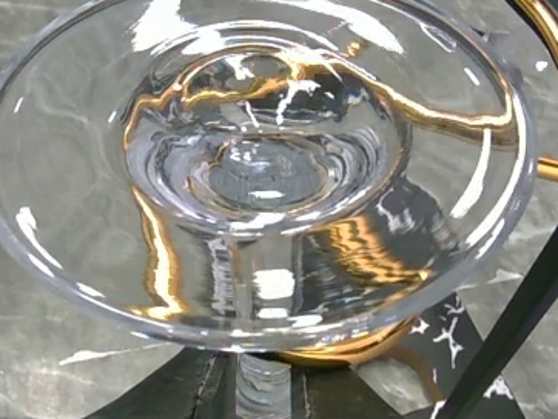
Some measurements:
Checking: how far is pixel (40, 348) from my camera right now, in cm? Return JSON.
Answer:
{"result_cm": 38.9}
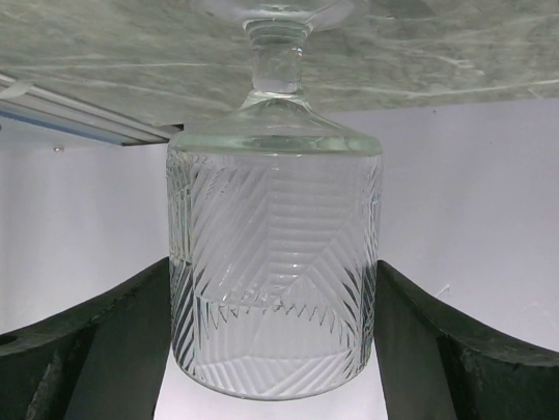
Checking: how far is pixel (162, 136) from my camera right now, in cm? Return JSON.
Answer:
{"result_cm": 38.8}
